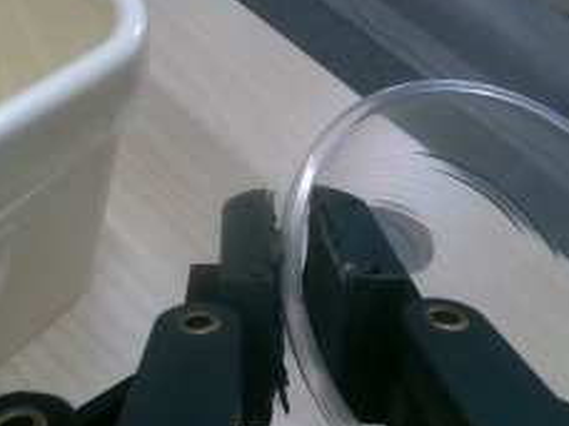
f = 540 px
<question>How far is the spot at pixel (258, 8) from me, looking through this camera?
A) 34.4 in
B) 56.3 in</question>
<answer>B)</answer>
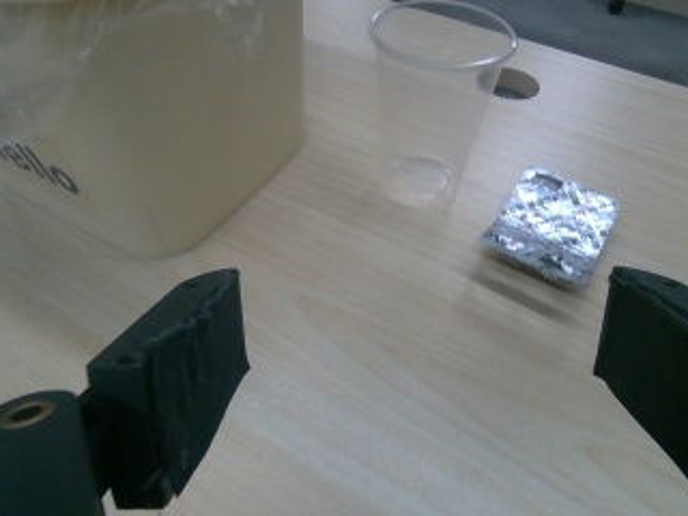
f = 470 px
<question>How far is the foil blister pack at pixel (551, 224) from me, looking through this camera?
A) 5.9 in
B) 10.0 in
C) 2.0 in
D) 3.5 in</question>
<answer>B)</answer>
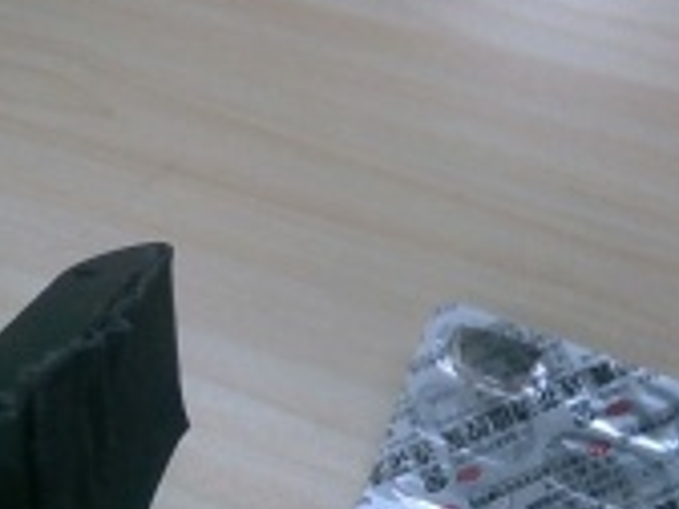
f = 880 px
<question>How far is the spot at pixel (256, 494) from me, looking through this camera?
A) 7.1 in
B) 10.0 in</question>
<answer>A)</answer>
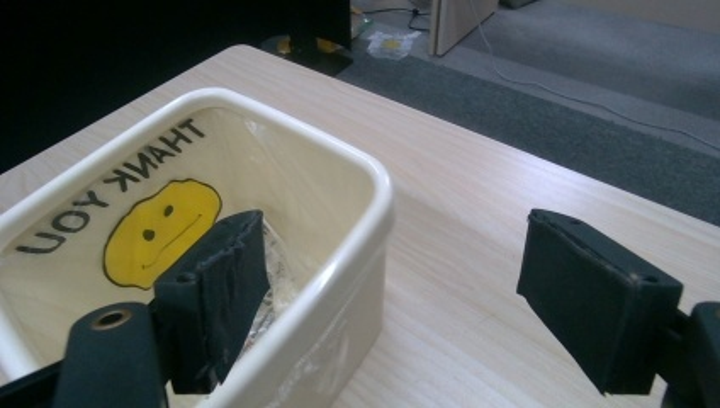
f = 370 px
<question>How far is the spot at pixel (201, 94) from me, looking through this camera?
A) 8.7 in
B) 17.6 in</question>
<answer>A)</answer>
